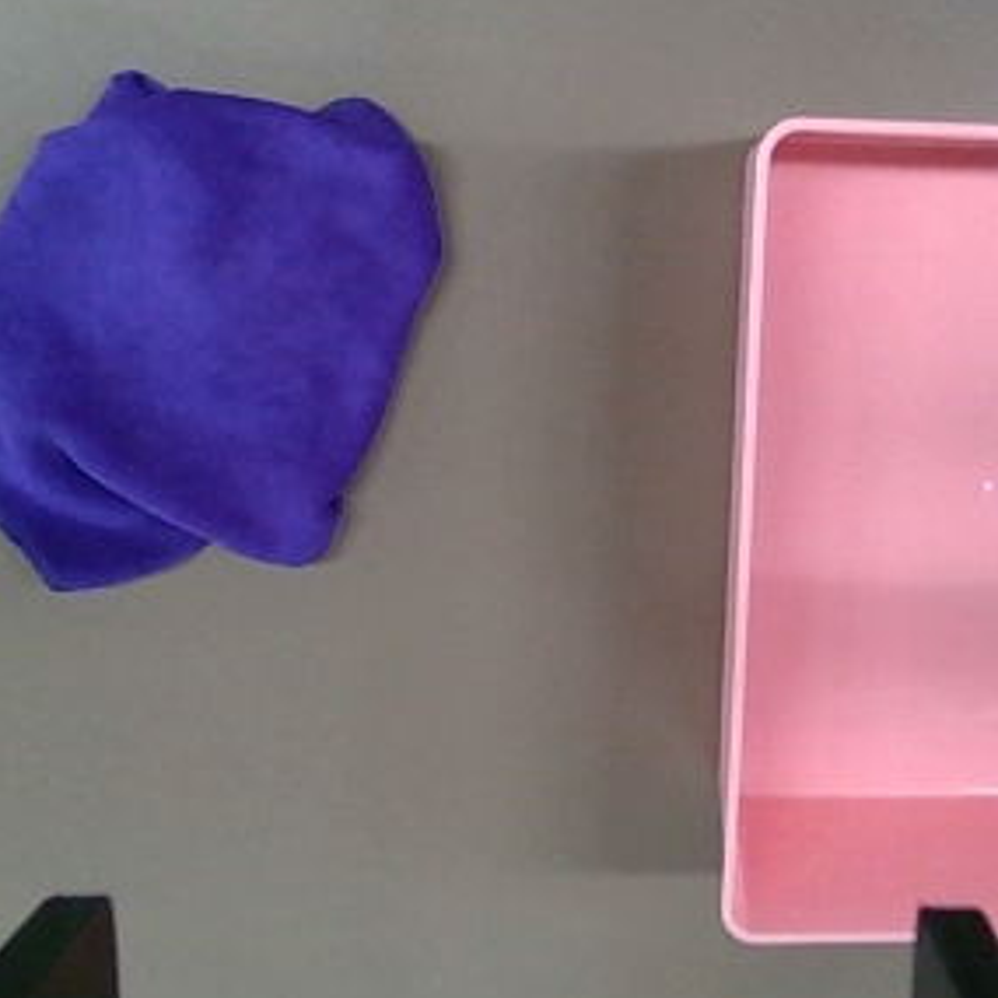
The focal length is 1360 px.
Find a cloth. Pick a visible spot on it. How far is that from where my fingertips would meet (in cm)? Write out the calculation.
Where the fingertips would meet: at (528, 933), depth ≈ 16.4 cm
Cloth: at (162, 365), depth ≈ 55.7 cm
Ahead = object depth − fingertip depth = 55.7 − 16.4 = 39.3 cm
Right of the fingertips ≈ -17.7 cm
Down from the fingertips ≈ -9.0 cm
Straight-line distance = √(ahead² + right² + down²) = √(39.3² + (-17.7)² + (-9.0)²) = 44.0 cm
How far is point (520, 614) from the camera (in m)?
0.602
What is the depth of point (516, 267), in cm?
56.6
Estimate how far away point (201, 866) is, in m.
0.627
